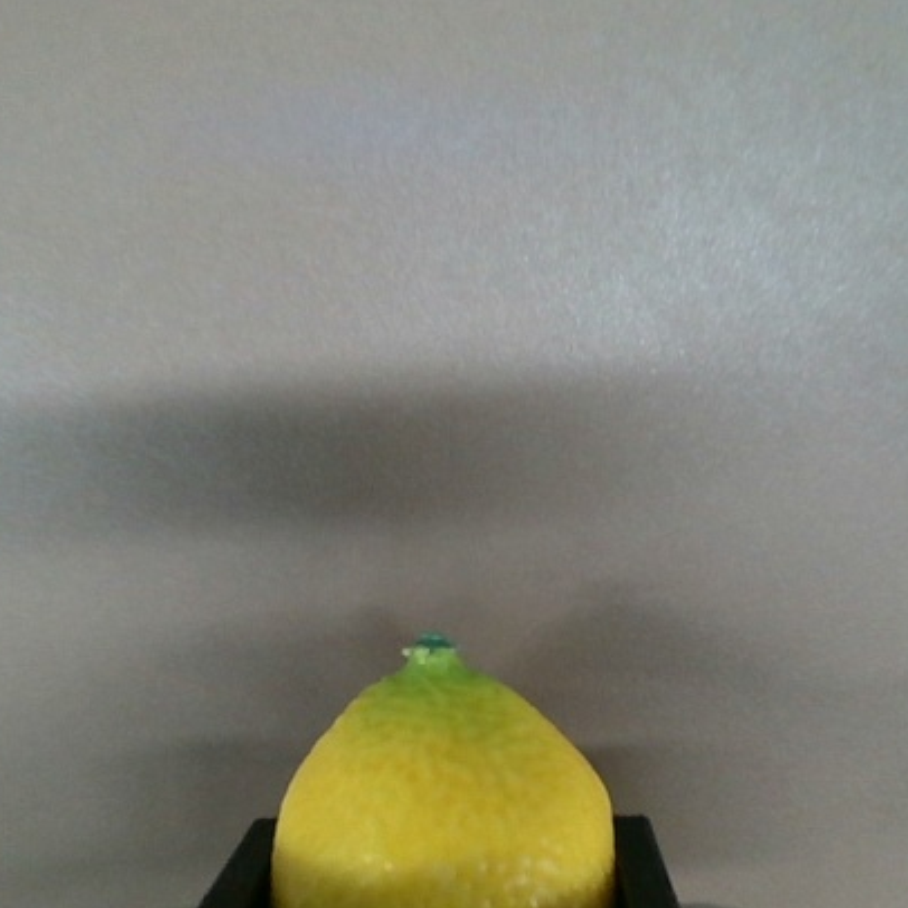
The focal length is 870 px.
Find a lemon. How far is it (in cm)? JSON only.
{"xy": [441, 880], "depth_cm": 12.0}
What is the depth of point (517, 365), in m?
0.174
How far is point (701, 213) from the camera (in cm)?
16.7
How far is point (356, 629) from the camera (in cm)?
18.6
